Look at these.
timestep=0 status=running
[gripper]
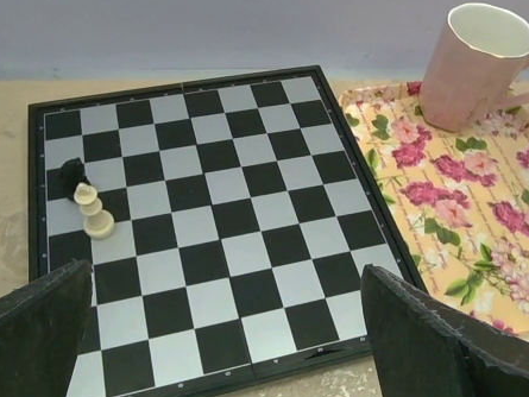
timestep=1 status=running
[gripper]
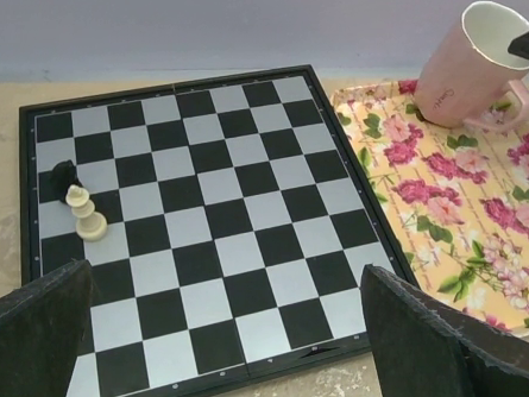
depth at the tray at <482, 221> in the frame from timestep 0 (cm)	44.5
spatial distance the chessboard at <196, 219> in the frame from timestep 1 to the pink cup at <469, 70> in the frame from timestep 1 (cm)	28.7
